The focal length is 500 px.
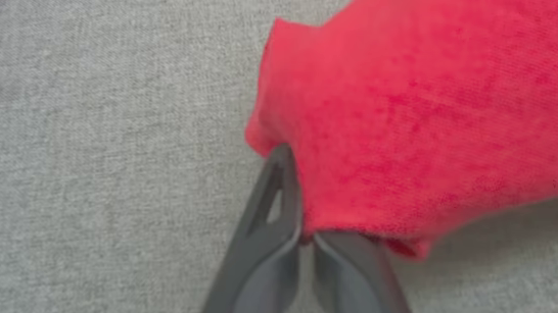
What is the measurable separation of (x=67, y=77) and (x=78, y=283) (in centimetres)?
7.1

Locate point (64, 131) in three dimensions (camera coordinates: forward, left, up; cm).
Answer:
(15.9, 6.7, 0.8)

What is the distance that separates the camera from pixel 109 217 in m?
0.144

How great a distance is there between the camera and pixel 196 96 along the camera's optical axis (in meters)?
0.160

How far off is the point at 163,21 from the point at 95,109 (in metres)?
0.041

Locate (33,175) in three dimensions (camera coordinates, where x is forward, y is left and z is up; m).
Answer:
(0.152, 0.074, -0.006)

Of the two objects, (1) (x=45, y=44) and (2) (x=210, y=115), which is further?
(1) (x=45, y=44)

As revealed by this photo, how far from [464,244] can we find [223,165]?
0.071m

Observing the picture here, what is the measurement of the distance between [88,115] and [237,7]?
6.4 cm

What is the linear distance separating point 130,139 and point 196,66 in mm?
33

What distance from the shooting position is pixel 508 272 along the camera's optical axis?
0.130 metres

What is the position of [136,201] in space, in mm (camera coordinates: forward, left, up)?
(146, 41, -13)

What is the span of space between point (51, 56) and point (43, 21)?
0.064 ft

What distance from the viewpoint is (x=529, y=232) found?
0.133 meters

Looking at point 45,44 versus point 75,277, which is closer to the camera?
point 75,277

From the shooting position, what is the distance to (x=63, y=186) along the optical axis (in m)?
0.150

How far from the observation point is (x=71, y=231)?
14.3 cm

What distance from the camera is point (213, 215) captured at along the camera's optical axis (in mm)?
142

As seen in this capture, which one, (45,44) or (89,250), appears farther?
(45,44)

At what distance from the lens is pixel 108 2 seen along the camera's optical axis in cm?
18.6

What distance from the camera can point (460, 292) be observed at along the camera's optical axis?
0.423ft
